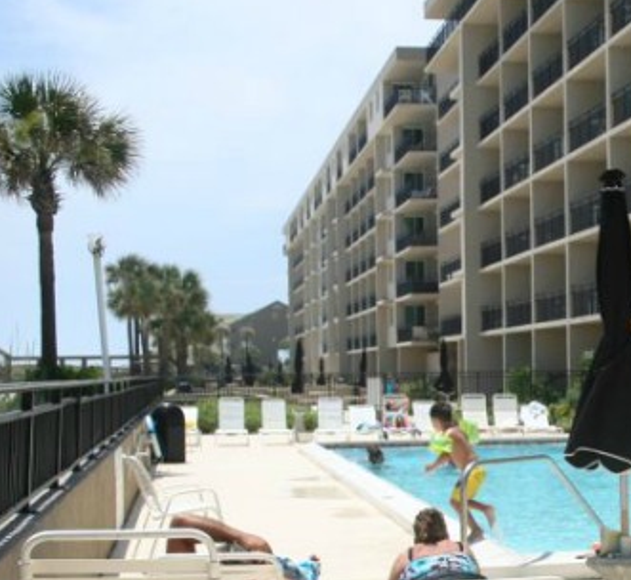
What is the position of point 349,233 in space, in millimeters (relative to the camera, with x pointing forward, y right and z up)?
(77255, 2194, 3540)

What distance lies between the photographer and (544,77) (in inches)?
1601

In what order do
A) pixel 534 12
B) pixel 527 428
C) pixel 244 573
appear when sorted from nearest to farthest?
pixel 244 573 → pixel 527 428 → pixel 534 12

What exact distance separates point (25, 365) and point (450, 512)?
1834 centimetres

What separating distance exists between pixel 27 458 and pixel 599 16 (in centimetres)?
3309

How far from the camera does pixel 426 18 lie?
5316 cm

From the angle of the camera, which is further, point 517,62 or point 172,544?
point 517,62

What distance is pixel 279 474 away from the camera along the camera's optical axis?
19558 mm

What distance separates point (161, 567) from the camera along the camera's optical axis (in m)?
3.94

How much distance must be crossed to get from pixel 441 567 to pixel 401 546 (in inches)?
188

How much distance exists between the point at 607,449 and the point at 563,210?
33.8 m

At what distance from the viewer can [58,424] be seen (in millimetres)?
8598

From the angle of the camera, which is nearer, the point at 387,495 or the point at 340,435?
the point at 387,495

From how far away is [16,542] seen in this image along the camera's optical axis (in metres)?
5.57

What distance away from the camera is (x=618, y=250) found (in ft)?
19.4

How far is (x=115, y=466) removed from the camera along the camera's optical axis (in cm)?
1302

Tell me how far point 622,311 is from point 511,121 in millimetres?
37988

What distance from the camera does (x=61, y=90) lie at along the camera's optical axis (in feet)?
103

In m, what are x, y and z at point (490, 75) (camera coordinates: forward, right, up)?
(46.22, 6.64, 8.08)

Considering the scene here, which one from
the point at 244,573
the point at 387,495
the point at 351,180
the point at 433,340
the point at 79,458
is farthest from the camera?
the point at 351,180

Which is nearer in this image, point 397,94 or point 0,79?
point 0,79

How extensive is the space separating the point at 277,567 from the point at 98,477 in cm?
522

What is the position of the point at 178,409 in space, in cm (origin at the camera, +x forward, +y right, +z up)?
(2267, -256, -223)
